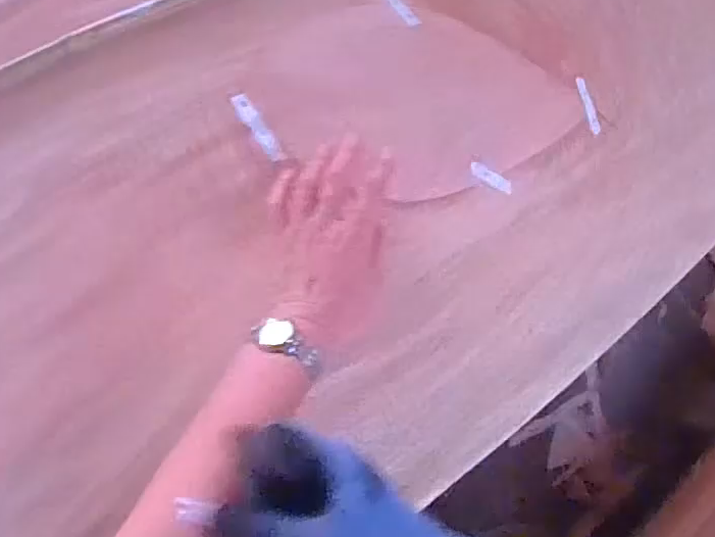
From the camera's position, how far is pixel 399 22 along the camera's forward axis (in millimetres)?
591

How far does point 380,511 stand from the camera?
32.2 cm

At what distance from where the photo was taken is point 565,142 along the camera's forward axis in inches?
25.05

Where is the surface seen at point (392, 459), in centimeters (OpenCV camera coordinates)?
(3.2, 17.2, 55.1)

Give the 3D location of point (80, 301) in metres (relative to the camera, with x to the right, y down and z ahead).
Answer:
(-0.219, 0.022, 0.461)

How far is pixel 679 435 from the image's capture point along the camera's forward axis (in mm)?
1456

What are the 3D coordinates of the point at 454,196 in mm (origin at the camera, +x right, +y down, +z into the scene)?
(92, -70, 593)

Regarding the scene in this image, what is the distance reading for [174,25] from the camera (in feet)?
1.712

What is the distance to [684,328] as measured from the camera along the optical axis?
1580 mm

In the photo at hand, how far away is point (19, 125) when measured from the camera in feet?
1.502

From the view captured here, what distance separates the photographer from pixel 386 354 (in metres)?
0.553

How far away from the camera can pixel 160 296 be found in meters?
0.488
